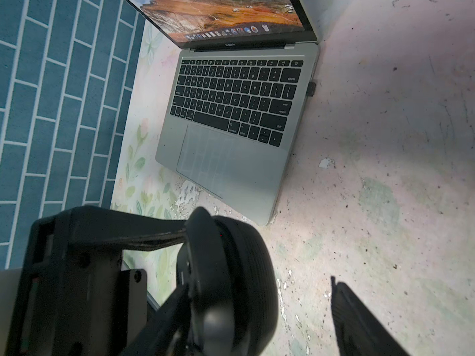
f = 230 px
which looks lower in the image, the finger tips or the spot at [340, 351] In the image, the spot at [340, 351] appears lower than the finger tips.
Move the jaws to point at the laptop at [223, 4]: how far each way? Shift it 39 mm left and 125 mm up.
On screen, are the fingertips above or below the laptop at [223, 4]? In the image, the fingertips are below the laptop at [223, 4].
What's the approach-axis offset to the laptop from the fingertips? Roughly 250 mm ahead of the tips.
